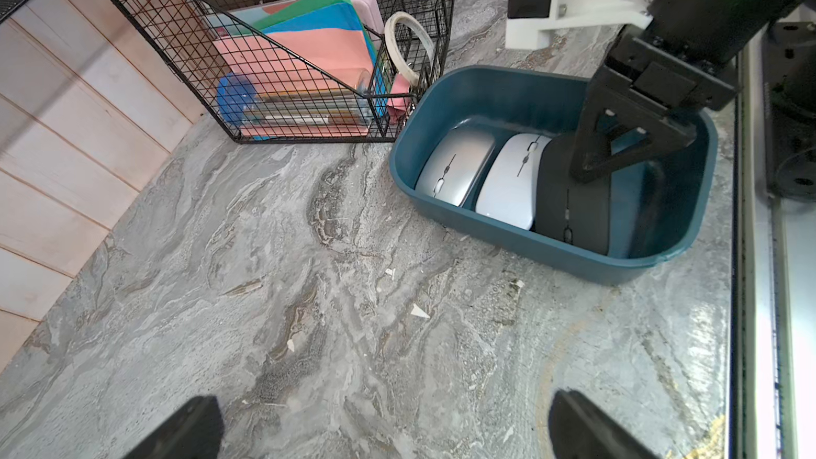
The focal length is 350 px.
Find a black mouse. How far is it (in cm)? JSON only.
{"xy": [573, 204], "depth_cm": 31.1}
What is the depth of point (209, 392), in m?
0.34
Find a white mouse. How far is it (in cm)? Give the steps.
Pixel: (506, 197)
Edges: (488, 171), (536, 183)
Apparent size = sqrt((536 - 488)**2 + (183 - 171)**2) = 49 px
True size ~ 4.5 cm
Depth = focal length * true size / apparent size = 350 * 4.5 / 49 = 32.1 cm
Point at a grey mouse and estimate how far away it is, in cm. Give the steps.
Pixel: (447, 178)
Edges: (433, 151), (477, 176)
Apparent size = sqrt((477 - 433)**2 + (176 - 151)**2) = 51 px
True size ~ 5.3 cm
Depth = focal length * true size / apparent size = 350 * 5.3 / 51 = 36.4 cm
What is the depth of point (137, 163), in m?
0.55
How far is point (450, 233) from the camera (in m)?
0.36
